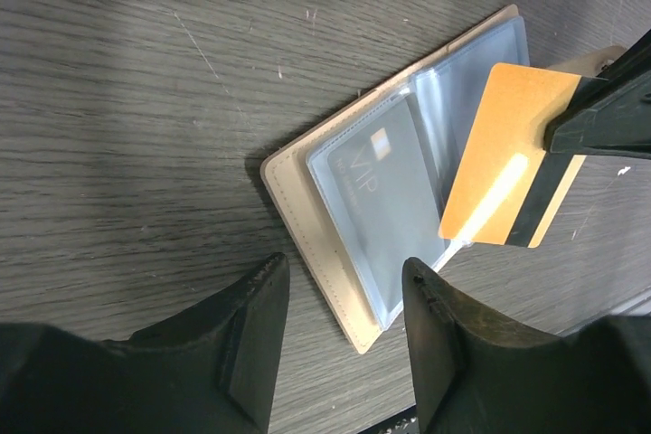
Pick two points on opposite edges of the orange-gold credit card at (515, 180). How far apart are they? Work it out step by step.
True span ≈ 8.2 cm
Opposite edges: (494, 244), (552, 70)
Span in the image = √((552 - 494)² + (244 - 70)²) = 183 px
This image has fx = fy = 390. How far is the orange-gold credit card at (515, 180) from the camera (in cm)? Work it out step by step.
Distance from the camera = focal length × true span / span in the image = 390 × 8.2 / 183 = 17.5 cm
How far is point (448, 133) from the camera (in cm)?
18.0
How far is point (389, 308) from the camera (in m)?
0.18
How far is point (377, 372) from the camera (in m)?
0.21
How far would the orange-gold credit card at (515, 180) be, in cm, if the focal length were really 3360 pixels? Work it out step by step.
Distance from the camera = focal length × true span / span in the image = 3360 × 8.2 / 183 = 150.6 cm
